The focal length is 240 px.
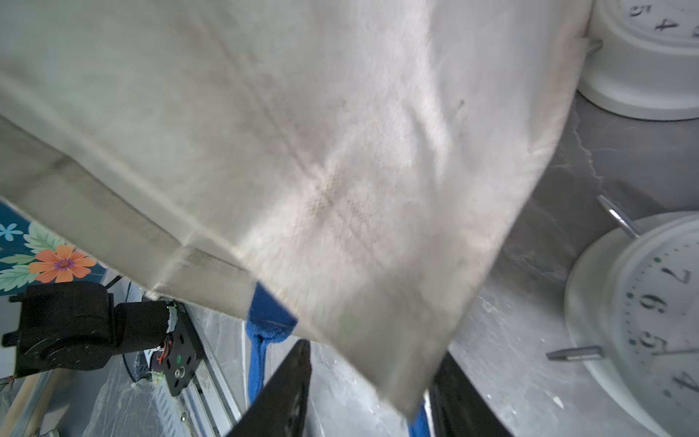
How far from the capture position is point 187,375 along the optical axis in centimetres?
34.1

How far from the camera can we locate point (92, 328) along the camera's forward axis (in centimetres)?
28.8

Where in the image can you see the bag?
(340, 152)

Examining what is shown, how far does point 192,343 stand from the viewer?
0.346 metres

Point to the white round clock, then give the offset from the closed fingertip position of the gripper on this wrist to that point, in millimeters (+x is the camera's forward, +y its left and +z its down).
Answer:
(643, 302), offset (20, -134, -11)

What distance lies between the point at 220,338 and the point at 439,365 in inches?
14.10

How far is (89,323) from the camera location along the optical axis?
28.7 cm

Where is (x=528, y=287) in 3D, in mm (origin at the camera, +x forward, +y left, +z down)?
(179, -123, 51)

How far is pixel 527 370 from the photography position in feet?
0.555

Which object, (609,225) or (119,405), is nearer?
(609,225)

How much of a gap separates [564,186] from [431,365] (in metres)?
0.177

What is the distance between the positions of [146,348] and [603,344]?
0.509m

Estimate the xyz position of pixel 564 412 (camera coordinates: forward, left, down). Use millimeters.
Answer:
(156, -131, 119)

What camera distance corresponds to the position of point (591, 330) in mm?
137

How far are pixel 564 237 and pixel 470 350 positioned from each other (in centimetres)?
10.3

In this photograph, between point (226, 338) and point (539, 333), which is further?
point (226, 338)

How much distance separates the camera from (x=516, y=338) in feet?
0.575

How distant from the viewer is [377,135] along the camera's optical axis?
0.283ft

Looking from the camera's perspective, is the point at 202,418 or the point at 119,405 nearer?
the point at 202,418
